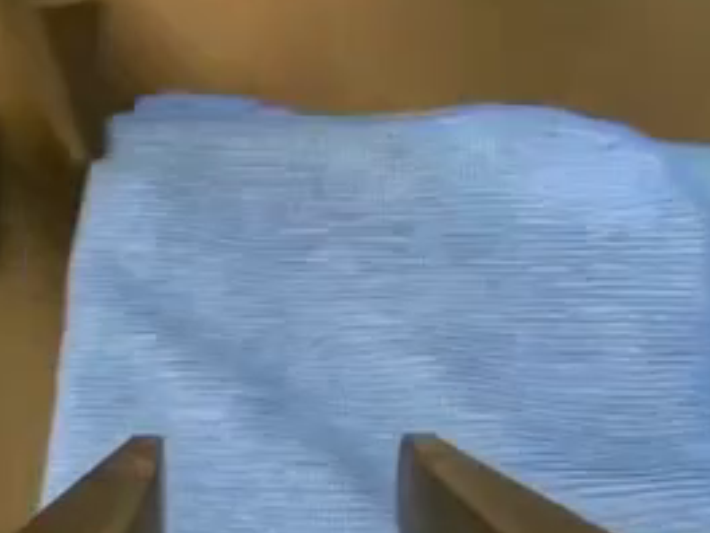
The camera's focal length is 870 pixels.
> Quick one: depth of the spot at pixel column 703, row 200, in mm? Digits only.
202
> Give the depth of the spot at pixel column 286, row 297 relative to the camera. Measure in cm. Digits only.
20.6
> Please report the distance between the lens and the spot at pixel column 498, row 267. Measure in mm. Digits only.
202
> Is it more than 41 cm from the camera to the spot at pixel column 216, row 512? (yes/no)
No
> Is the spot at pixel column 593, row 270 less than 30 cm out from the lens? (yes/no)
Yes
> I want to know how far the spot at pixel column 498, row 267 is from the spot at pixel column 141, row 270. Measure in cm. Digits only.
8.2
